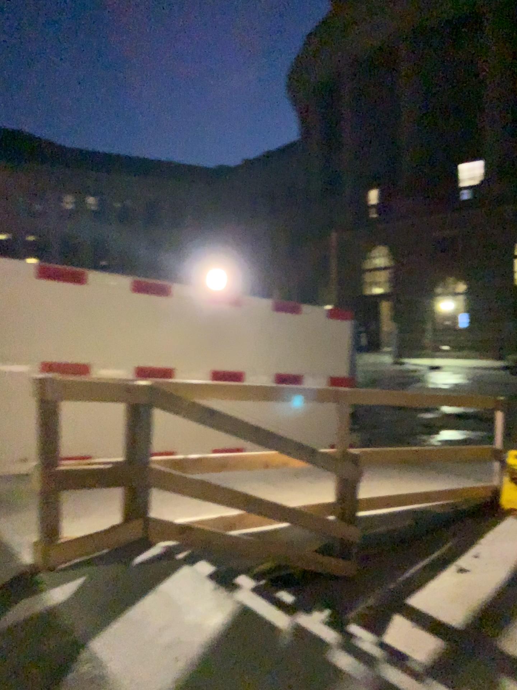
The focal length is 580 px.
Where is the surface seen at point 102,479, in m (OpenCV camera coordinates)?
(-0.94, 0.86, 3.50)

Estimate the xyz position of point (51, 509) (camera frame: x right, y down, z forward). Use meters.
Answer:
(-1.17, 0.98, 3.30)

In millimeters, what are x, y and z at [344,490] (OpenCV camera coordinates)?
(722, 1266, 4793)

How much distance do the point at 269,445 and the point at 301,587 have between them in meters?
1.09

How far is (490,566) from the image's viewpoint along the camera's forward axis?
15.8 feet

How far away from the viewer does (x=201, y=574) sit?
3.13 metres

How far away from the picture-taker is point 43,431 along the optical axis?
127 inches

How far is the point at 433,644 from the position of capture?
12.3ft

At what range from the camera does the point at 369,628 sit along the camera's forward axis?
12.8 ft

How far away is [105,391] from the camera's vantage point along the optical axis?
3502 millimetres

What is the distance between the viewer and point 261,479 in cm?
448

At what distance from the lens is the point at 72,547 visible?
347 centimetres

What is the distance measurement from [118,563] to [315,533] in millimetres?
1935

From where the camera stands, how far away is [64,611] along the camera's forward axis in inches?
108

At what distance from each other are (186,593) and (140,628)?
1.15 feet

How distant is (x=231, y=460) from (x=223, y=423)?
0.46m
